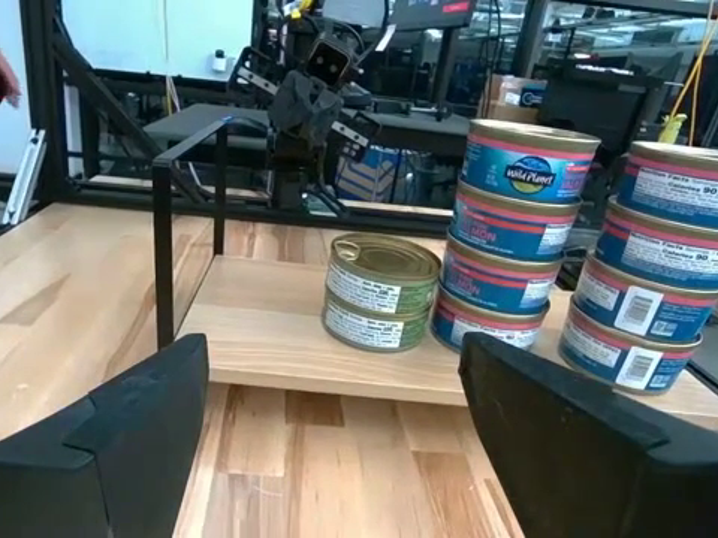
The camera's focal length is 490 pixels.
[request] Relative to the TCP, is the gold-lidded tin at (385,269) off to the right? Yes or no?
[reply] Yes
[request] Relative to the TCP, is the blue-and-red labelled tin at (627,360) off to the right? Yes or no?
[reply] Yes
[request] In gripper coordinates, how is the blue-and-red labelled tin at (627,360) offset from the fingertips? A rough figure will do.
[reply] 22cm to the right, then 12cm down, then 20cm forward
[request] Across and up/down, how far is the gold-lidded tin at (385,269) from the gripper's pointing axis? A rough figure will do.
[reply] 5cm to the right, then 7cm down
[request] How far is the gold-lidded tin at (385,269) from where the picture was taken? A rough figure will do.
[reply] Approx. 35cm
